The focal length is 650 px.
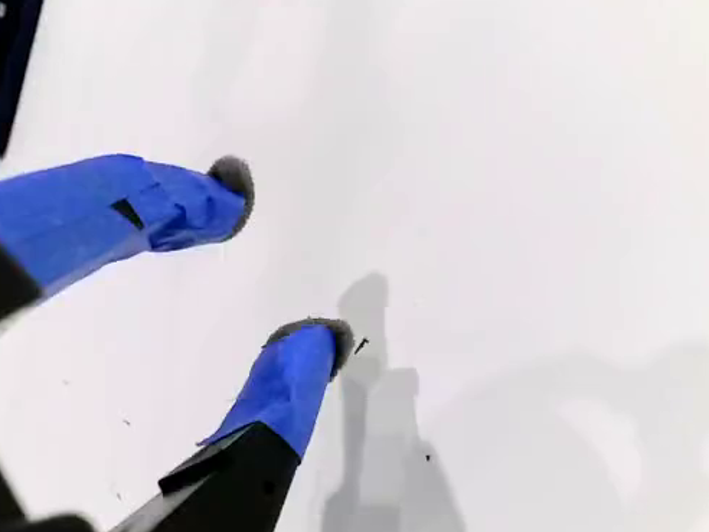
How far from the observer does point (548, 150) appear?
6.19 inches

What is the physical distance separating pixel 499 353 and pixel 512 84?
0.224ft

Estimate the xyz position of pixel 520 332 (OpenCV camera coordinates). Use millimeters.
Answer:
(40, 16, 154)

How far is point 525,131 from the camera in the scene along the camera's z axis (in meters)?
0.162

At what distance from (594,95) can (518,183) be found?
27mm

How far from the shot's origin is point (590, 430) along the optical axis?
140 millimetres

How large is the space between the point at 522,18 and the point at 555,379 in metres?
0.091

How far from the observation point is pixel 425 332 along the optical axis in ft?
0.570

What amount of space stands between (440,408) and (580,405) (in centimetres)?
3.8

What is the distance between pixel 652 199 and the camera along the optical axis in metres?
0.138

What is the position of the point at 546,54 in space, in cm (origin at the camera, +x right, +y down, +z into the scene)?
(4.8, -5.2, 16.0)

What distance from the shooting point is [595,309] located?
143 millimetres

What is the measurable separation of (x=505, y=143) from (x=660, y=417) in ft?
0.244

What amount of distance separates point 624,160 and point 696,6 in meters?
0.035

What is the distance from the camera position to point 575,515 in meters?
0.141

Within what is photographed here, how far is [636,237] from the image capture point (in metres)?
0.139

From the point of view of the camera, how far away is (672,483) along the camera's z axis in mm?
128

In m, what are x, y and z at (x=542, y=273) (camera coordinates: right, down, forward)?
(0.045, 0.002, 0.154)
